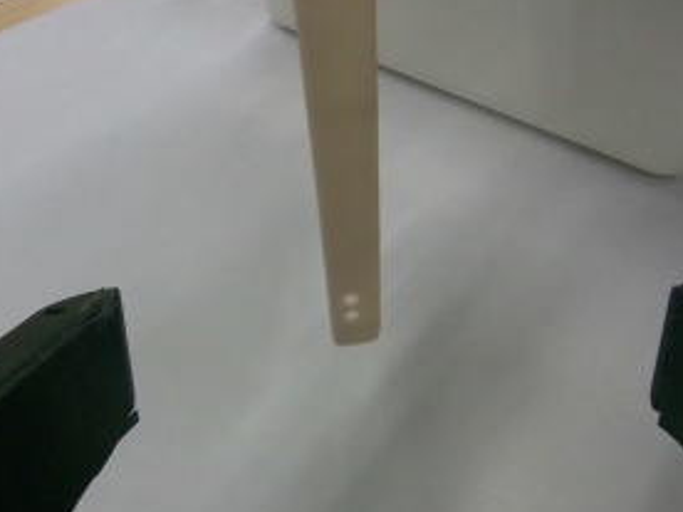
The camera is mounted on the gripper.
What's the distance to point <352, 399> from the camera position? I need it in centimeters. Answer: 18.9 cm.
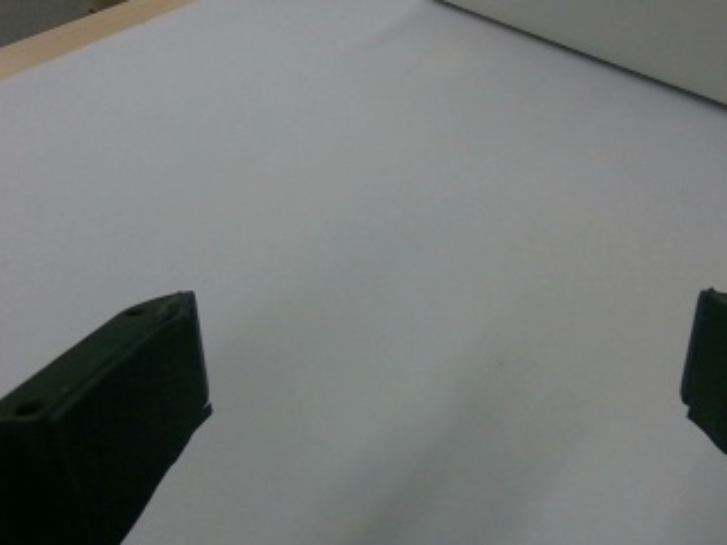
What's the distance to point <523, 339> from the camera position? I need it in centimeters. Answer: 19.1 cm.
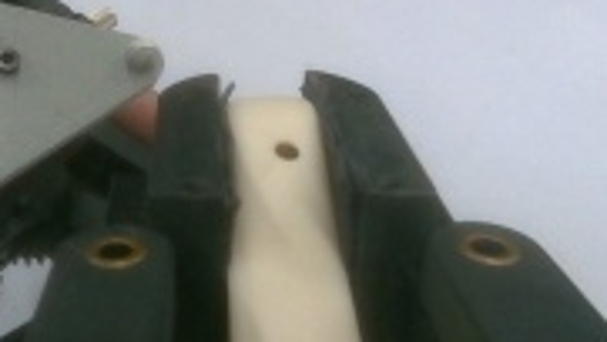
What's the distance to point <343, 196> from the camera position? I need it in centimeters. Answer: 8.6 cm.
